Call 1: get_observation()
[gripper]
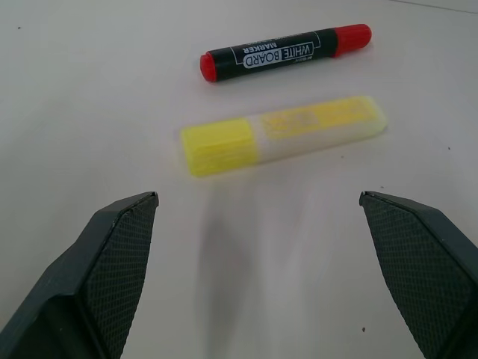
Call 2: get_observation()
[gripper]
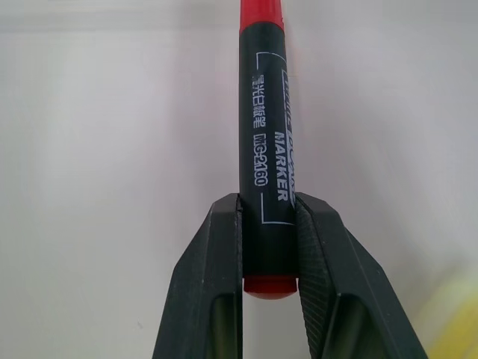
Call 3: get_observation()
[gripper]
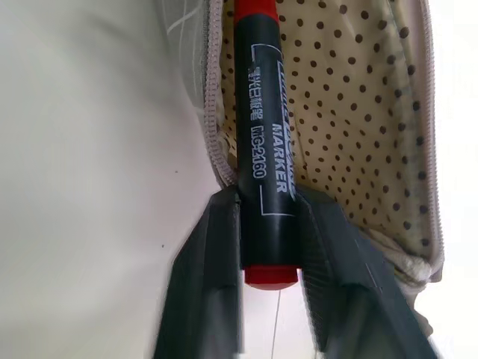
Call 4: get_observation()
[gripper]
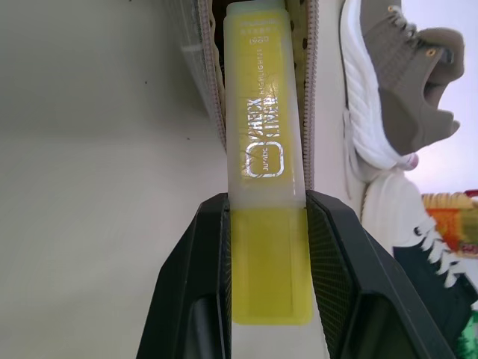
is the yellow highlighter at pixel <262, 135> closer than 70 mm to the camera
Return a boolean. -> False
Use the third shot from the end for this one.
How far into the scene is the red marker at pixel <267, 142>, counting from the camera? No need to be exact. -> 92 mm
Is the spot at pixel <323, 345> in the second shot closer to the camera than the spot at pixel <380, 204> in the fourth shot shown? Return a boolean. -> True
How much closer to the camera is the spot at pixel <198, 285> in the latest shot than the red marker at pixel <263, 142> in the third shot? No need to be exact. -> 31 mm
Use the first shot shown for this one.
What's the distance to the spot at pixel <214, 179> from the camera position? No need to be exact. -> 145 mm
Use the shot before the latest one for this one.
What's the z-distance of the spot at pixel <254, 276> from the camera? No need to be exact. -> 82 mm
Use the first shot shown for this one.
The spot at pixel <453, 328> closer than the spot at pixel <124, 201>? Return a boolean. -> True
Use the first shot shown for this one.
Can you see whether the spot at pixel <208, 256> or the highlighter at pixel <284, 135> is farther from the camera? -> The highlighter at pixel <284, 135>
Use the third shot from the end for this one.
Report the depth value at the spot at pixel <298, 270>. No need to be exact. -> 82 mm
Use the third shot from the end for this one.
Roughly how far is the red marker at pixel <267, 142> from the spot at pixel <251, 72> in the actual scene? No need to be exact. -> 27 mm
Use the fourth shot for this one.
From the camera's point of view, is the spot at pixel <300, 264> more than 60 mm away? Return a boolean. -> True
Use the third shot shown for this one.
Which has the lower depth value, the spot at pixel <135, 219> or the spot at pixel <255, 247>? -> The spot at pixel <255, 247>
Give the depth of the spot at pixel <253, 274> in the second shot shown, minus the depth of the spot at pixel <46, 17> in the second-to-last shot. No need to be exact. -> -45 mm
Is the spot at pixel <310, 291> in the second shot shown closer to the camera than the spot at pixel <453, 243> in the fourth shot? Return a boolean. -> True
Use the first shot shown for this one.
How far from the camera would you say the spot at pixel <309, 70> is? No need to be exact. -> 196 mm
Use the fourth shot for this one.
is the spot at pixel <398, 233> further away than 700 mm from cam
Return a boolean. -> False
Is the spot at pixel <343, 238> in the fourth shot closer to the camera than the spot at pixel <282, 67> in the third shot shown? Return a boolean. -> True
